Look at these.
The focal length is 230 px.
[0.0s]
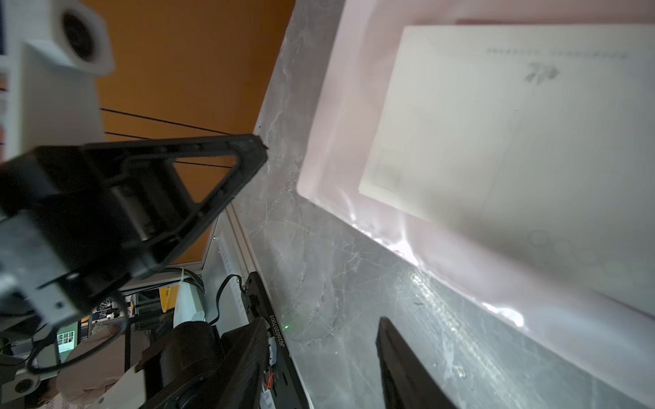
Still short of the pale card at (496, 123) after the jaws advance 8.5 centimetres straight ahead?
Nope.
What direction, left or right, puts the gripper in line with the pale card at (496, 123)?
Right.
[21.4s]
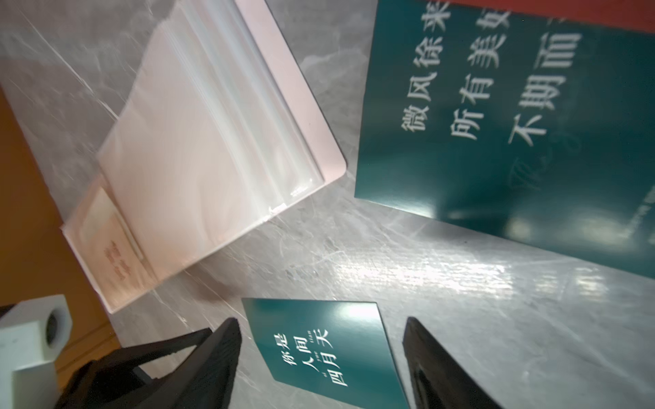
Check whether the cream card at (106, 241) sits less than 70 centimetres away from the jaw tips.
Yep.
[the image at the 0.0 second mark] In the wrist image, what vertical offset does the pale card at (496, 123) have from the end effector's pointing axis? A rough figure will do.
Up by 7 centimetres.
